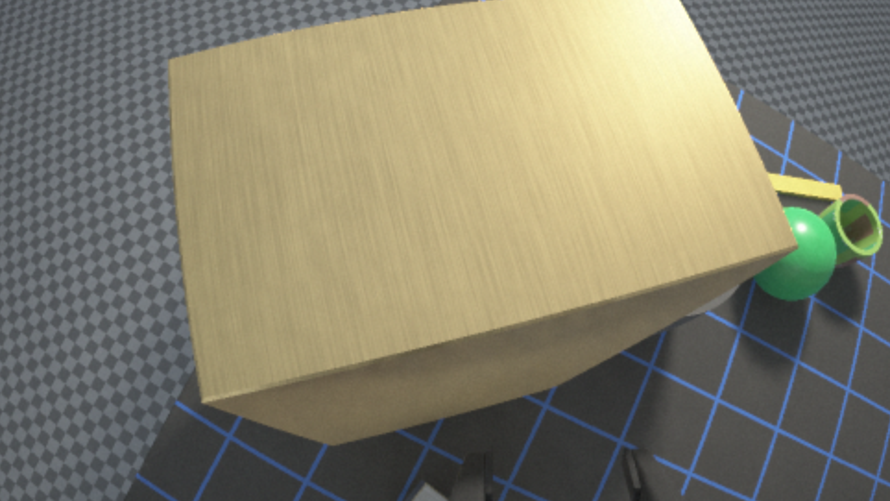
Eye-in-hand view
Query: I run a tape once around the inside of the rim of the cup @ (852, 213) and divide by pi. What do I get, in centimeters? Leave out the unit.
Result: 4.2
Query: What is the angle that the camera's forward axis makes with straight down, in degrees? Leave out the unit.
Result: 21
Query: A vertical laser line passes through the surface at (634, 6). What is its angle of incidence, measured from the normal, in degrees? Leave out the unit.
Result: 0
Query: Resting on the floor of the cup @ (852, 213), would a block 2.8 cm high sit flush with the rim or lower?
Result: yes
